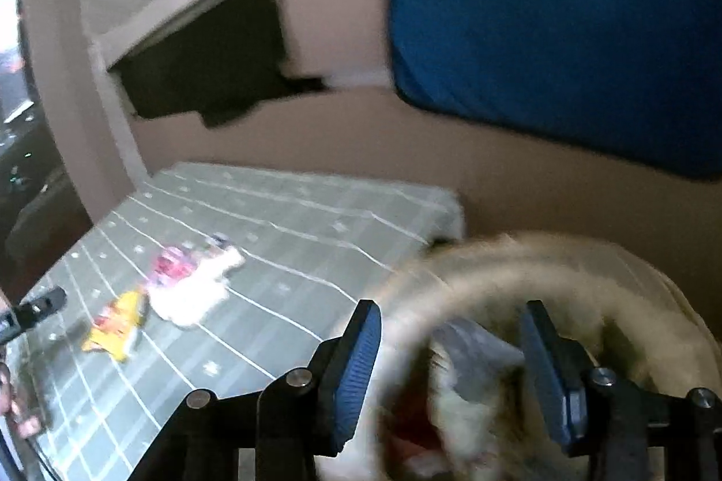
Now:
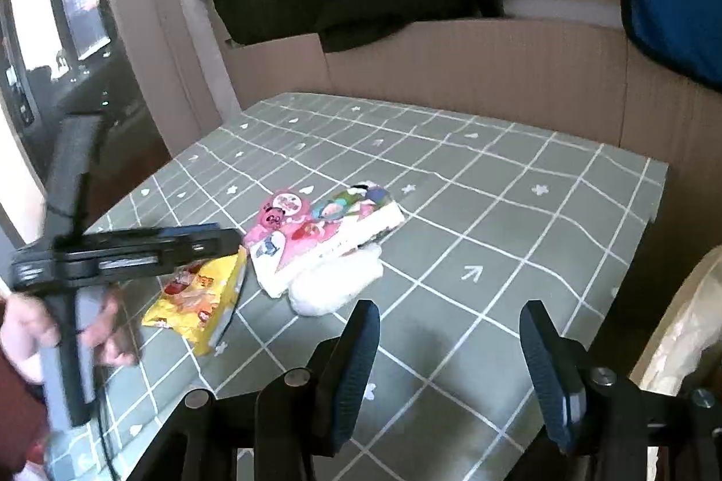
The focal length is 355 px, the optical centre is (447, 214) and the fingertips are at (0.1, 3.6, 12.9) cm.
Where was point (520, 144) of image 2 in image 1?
[334, 193]
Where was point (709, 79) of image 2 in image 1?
[469, 115]
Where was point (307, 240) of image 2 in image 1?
[180, 277]
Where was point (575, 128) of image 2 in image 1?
[380, 173]
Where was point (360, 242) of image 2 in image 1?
[215, 277]
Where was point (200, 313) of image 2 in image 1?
[118, 334]
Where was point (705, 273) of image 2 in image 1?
[424, 270]
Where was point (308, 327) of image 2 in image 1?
[189, 337]
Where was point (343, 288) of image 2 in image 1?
[202, 308]
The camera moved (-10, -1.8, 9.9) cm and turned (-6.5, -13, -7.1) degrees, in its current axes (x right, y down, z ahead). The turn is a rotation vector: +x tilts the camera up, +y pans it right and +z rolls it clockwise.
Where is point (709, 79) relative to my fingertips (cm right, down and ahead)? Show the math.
Same point in image 1: (469, 115)
Lens distortion: too large to triangulate
Depth: about 21.1 cm
Right of the camera: about 20.9 cm
Down from the camera: about -10.8 cm
Offset = (right, down, depth) - fingertips = (20.9, -10.8, 21.1) - (0.1, 3.6, 12.9) = (20.8, -14.4, 8.2) cm
Between the fingers? no
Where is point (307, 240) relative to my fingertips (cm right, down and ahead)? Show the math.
Same point in image 1: (180, 277)
Lens distortion: too large to triangulate
Depth: about 22.3 cm
Right of the camera: about -9.4 cm
Down from the camera: about 1.7 cm
Offset = (right, down, depth) - fingertips = (-9.4, 1.7, 22.3) - (0.1, 3.6, 12.9) = (-9.5, -1.9, 9.4) cm
Between the fingers? no
